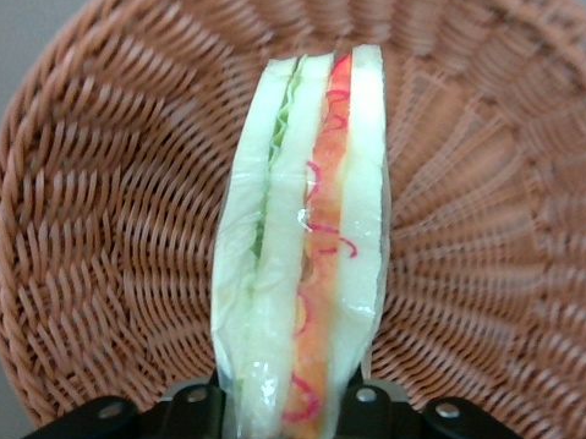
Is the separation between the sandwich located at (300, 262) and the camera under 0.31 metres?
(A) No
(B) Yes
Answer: B
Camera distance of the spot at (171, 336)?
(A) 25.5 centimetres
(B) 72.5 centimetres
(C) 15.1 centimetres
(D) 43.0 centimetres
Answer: A
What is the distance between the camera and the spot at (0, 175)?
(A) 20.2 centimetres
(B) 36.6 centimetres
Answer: A
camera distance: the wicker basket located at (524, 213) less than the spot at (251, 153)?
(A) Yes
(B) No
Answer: B
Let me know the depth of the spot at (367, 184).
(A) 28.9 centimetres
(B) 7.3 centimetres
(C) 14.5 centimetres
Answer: C
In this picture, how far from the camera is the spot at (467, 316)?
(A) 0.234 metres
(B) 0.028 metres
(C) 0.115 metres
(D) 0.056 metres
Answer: A
